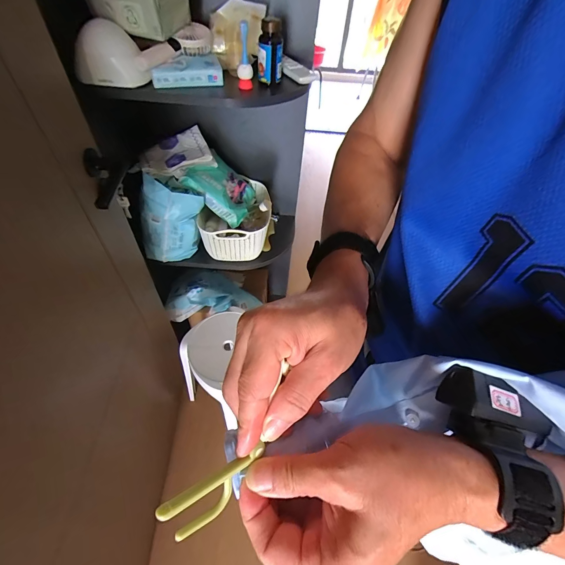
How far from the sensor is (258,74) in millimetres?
673

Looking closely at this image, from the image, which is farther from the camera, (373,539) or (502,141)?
(502,141)

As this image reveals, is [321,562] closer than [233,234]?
Yes

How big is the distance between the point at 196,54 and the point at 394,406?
79.2 centimetres

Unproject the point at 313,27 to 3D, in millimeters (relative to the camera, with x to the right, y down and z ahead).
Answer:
(81, -664, 795)

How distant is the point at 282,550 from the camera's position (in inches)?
6.89

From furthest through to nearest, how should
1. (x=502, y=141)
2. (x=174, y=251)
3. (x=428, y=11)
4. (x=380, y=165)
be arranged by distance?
(x=174, y=251) → (x=380, y=165) → (x=428, y=11) → (x=502, y=141)

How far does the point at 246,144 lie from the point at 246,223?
0.280m

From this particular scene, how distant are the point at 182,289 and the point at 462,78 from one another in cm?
115.3

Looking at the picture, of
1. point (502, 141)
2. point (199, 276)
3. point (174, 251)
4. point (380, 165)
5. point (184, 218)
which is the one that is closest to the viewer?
point (502, 141)

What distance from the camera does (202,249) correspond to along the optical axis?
1.033 metres

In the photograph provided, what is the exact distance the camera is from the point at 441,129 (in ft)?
0.720

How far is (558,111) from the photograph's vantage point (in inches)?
6.47

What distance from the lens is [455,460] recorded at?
0.583 feet

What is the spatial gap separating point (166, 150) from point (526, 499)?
3.393 ft

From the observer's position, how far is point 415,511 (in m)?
0.162

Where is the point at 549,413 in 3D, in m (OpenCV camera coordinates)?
(0.151, 0.074, 0.172)

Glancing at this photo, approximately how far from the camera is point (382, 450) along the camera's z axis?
17.4cm

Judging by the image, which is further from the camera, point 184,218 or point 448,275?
point 184,218

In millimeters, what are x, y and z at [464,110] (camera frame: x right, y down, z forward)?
(121, -114, 203)

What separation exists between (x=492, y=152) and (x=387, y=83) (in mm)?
139

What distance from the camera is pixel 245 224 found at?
1024mm

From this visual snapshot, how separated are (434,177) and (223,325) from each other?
88.7cm
